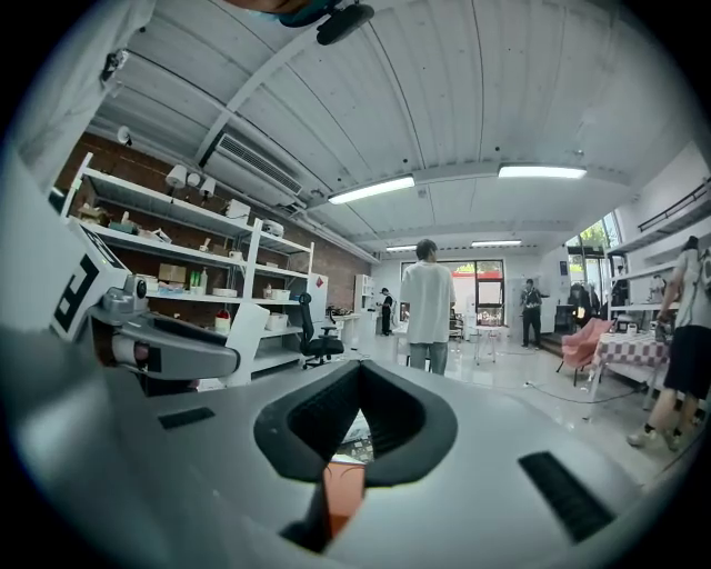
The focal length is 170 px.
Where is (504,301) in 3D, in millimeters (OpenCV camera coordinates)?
(4087, 644, 3853)

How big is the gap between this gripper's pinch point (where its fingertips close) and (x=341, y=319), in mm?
3496

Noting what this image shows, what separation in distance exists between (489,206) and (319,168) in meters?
2.95

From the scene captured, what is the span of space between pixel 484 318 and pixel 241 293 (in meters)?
5.85

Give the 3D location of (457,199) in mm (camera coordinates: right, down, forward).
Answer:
(1656, -1373, 2484)

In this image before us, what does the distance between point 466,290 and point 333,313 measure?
3.84m

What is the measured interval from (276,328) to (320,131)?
2.49 meters

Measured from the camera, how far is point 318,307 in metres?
2.84

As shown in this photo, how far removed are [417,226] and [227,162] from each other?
3.70 m

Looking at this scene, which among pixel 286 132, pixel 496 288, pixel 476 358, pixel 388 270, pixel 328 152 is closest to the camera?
pixel 286 132

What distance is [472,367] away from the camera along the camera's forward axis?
7.811 feet

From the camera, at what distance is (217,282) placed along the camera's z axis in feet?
6.12

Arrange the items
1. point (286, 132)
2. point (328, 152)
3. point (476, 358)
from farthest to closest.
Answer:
point (476, 358) → point (328, 152) → point (286, 132)

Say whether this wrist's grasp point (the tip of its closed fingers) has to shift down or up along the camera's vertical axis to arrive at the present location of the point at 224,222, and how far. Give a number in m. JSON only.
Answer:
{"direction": "up", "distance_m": 0.678}

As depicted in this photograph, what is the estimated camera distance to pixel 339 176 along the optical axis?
225.6cm

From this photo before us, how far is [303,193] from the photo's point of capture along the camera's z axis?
8.889 feet

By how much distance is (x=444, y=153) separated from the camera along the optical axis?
1626 mm

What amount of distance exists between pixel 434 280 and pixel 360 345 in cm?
313.3

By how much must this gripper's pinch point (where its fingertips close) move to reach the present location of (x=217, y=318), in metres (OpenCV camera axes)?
(-1.601, 0.387, 1.395)

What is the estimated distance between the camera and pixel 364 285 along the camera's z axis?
520.6 cm

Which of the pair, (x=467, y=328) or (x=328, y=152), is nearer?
(x=328, y=152)

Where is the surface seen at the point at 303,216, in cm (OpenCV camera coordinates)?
(-102.4, -113.0, 280.0)

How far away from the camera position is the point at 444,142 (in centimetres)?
146.3

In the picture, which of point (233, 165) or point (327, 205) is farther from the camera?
point (327, 205)

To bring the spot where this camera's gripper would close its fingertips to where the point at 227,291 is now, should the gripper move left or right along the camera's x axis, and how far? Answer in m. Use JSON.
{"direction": "left", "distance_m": 1.505}

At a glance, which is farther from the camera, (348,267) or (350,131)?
(348,267)

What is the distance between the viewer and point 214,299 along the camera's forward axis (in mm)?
1407
